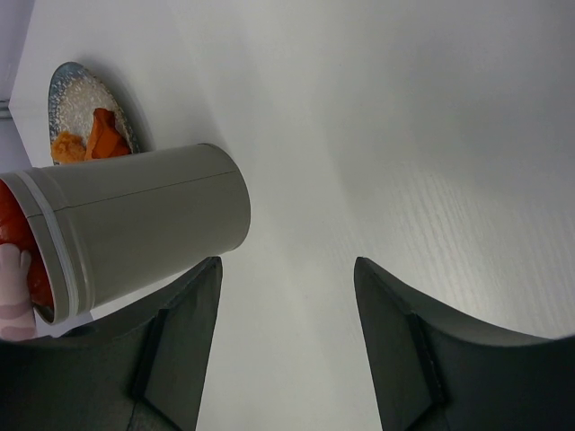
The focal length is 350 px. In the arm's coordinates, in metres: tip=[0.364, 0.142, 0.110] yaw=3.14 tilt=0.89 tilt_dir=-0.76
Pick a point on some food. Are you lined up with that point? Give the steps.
Food: pixel (14, 229)
Spot straight below the gripper: (393, 214)
Error right in the image: about -0.150 m
Error up in the image: about 0.000 m
Image right, in the arm's axes = (cos(yaw), sin(yaw)) = (cos(3.14), sin(3.14)) = (-1.000, 0.002)
Image up, in the arm's axes = (-sin(yaw), cos(yaw)) = (-0.002, -1.000)
Move = error right * image right + error up * image up = -0.150 * (-1.000, 0.002) + 0.000 * (-0.002, -1.000) = (0.150, 0.000) m
Target = tip + move = (0.364, 0.142) + (0.150, 0.000) = (0.514, 0.142) m
Distance to move = sqrt(0.150^2 + 0.000^2) = 0.150 m
Lined up (within 0.02 m)? 0.150 >= 0.02, so no
